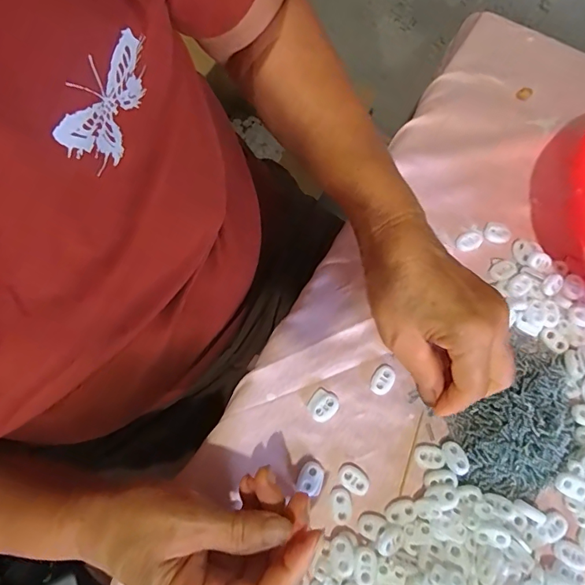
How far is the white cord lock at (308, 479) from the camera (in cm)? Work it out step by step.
Endpoints: (316, 461), (305, 494)
True size ≈ 2.4 cm
Size in pixels = sqrt((316 - 305)^2 + (494 - 461)^2) = 35 px
Focal length ≈ 440 px
Distance = focal length * true size / size in pixels = 440 * 2.4 / 35 = 30.2 cm
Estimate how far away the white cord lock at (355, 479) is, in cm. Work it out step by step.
Endpoints: (340, 468), (367, 490)
True size ≈ 2.5 cm
Size in pixels = sqrt((367 - 340)^2 + (490 - 468)^2) = 35 px
Distance = focal length * true size / size in pixels = 440 * 2.5 / 35 = 31.4 cm
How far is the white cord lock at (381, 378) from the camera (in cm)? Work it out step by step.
Endpoints: (382, 364), (382, 395)
True size ≈ 2.3 cm
Size in pixels = 395 - 364 = 31 px
Distance = focal length * true size / size in pixels = 440 * 2.3 / 31 = 32.6 cm
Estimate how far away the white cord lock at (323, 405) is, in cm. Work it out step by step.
Endpoints: (333, 392), (313, 419)
True size ≈ 2.4 cm
Size in pixels = sqrt((333 - 313)^2 + (419 - 392)^2) = 34 px
Distance = focal length * true size / size in pixels = 440 * 2.4 / 34 = 31.1 cm
